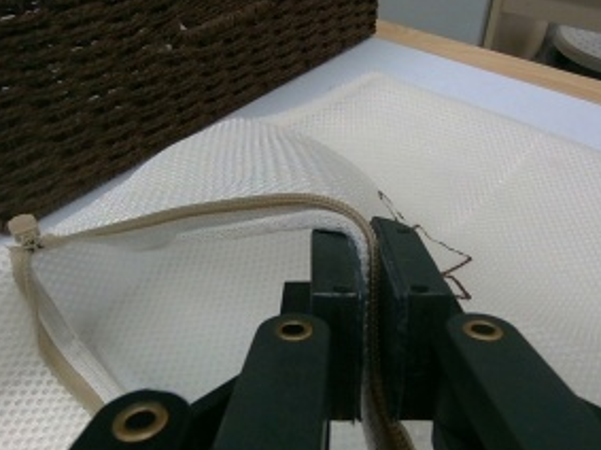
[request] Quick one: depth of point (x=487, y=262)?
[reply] The camera is 23.1 centimeters from point (x=487, y=262).
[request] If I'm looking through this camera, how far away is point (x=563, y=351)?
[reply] Its depth is about 19.2 centimeters.
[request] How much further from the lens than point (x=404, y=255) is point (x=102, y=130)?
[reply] About 19.3 centimeters.
